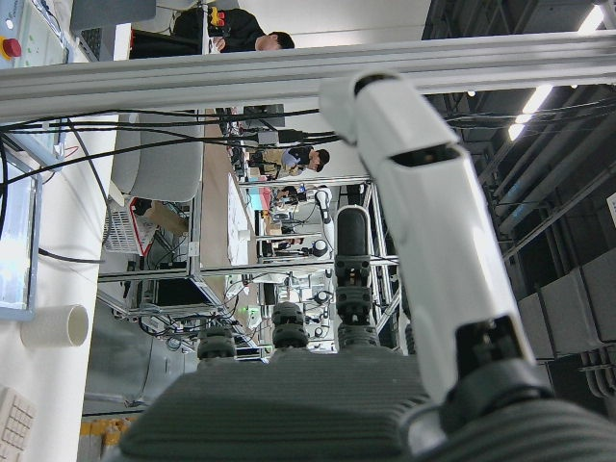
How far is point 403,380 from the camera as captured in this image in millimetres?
125

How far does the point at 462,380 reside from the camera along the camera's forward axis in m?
0.10

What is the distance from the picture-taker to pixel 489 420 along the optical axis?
91 millimetres

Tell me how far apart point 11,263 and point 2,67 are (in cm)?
34.6

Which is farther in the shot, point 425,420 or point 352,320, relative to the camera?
point 352,320

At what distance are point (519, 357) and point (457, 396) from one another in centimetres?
1.6

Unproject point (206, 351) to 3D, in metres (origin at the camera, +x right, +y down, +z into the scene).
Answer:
(-0.054, 0.062, 0.236)

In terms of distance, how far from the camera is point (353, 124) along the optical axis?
18.3cm

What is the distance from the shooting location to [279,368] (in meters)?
0.13

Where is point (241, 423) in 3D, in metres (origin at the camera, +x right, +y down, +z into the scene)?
(-0.016, 0.044, 0.105)

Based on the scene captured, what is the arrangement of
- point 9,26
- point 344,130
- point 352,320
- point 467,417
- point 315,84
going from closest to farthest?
1. point 467,417
2. point 344,130
3. point 352,320
4. point 315,84
5. point 9,26

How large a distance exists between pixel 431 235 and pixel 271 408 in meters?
0.06

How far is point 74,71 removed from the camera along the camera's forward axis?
0.54 m

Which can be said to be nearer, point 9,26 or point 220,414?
point 220,414

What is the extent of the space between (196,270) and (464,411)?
2.33 m

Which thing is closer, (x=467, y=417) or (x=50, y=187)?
(x=467, y=417)

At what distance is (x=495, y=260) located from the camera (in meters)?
0.11

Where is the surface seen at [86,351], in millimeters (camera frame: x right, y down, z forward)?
(-560, 295, 1119)

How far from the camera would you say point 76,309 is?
3.042 feet

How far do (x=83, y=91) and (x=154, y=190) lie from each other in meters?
1.36

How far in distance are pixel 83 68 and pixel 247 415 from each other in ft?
1.84

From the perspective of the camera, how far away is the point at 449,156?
15.2 cm

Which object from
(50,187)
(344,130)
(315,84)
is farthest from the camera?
(50,187)
